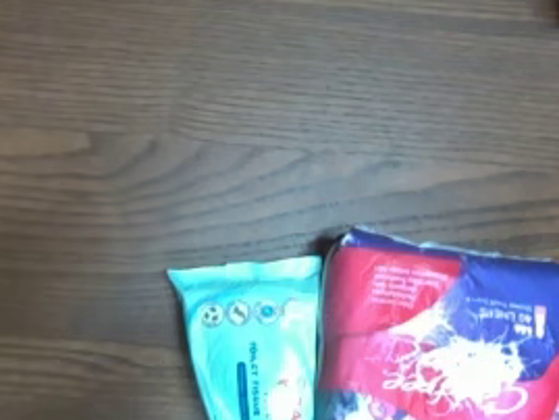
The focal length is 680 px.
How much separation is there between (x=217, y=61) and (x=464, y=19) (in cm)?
15.5

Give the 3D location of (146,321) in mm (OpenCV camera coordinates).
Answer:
(-79, 66, 389)

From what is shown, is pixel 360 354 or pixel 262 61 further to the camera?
pixel 262 61

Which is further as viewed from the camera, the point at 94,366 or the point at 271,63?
the point at 271,63

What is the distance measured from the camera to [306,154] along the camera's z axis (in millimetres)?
417

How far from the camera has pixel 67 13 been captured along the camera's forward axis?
40.3 cm

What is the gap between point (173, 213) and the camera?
399mm

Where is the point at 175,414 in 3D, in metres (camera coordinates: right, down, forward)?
(-0.061, 0.121, 0.386)

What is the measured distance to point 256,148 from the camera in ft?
1.352

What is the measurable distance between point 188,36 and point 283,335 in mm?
187

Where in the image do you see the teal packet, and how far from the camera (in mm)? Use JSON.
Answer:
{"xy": [254, 366], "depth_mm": 364}

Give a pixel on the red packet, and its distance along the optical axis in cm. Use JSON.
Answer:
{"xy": [449, 366], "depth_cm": 35.2}

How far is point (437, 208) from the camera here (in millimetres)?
427

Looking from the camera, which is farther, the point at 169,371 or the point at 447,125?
the point at 447,125

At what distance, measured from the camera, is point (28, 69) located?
15.54 inches

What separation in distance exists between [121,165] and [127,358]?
114mm

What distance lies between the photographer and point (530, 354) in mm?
361

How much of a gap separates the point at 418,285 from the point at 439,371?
4.5 centimetres

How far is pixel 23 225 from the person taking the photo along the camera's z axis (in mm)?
384
